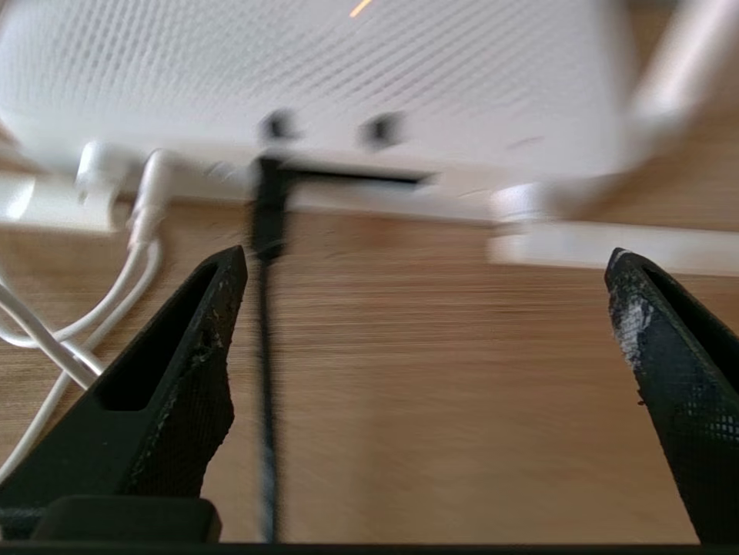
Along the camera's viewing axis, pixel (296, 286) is 16.2 centimetres out.
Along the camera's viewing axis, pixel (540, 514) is 14.1 centimetres out.
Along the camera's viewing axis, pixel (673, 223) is 18.1 centimetres out.
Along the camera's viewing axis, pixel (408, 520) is 13.9 centimetres out.
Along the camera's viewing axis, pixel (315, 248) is 16.8 centimetres out.
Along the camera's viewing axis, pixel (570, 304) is 16.7 centimetres out.
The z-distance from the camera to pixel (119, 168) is 15.1 centimetres.
